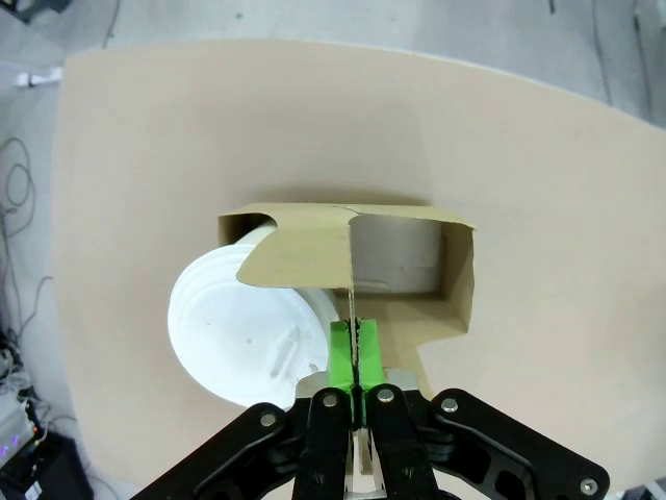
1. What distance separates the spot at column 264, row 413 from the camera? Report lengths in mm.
103
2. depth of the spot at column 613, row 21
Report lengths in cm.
104.4
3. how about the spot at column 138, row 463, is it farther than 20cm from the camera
yes
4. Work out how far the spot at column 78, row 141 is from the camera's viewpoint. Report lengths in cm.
36.1
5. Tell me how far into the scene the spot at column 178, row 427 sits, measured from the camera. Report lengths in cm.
42.5
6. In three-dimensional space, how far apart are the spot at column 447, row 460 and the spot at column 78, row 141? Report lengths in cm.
46.9
